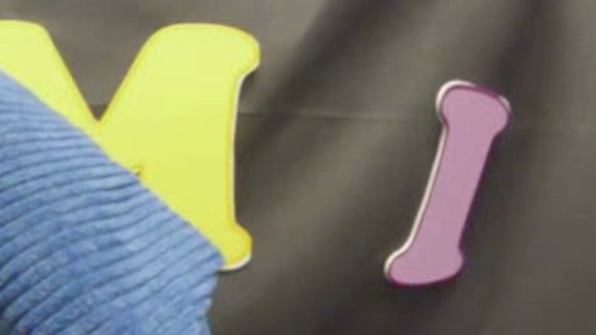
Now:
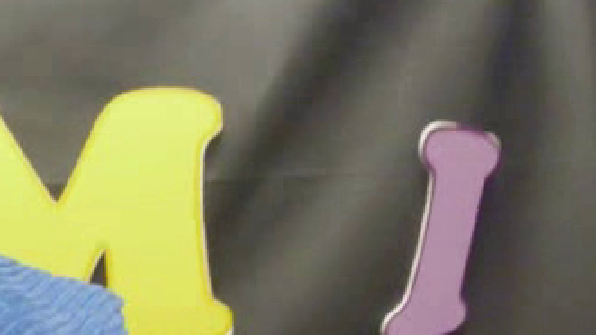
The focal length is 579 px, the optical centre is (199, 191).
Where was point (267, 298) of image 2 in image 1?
[284, 227]
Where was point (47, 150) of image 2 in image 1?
[92, 72]
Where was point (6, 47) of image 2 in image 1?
out of view
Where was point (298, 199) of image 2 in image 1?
[319, 138]
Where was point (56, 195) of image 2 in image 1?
[98, 114]
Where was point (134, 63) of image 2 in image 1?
[179, 0]
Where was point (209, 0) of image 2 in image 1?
out of view
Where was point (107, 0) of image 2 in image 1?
out of view
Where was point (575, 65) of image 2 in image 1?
[589, 44]
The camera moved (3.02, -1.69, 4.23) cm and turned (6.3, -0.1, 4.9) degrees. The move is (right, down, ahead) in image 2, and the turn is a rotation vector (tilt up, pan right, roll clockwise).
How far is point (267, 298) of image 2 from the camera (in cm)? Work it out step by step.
Same point in image 1: (284, 227)
Lens distortion: too large to triangulate
Depth by eye ≈ 57.2 cm
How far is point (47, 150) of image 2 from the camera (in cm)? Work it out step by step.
Same point in image 1: (92, 72)
Lens distortion: too large to triangulate
Depth by eye ≈ 55.2 cm
